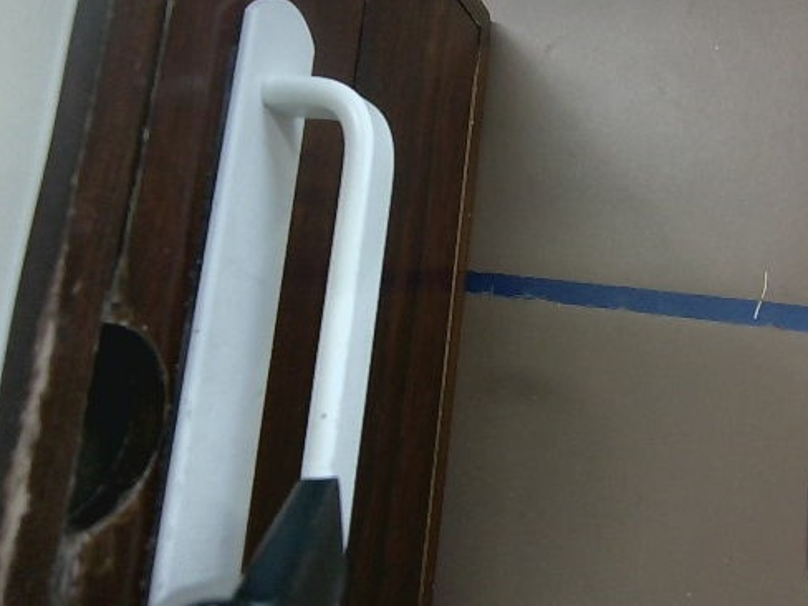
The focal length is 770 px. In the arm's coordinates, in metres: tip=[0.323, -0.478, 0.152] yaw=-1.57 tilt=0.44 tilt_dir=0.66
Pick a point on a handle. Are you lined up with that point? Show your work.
Handle: pixel (275, 91)
Going straight down, the gripper lands at: (655, 448)
Offset right in the picture ≈ -0.066 m
Offset up in the picture ≈ 0.092 m
Picture right, in the arm's axes = (cos(yaw), sin(yaw)) = (cos(-1.57), sin(-1.57)) = (0.001, -1.000)
Picture up, in the arm's axes = (-sin(yaw), cos(yaw)) = (1.000, 0.001)
Move = offset right · picture right + offset up · picture up = -0.066 · (0.001, -1.000) + 0.092 · (1.000, 0.001) = (0.092, 0.066) m
New position = tip + move = (0.323, -0.478) + (0.092, 0.066) = (0.415, -0.412) m
Length of the move = √(0.092² + 0.066²) = 0.113 m
Lined up (within 0.02 m)? 0.113 ≥ 0.02, so no
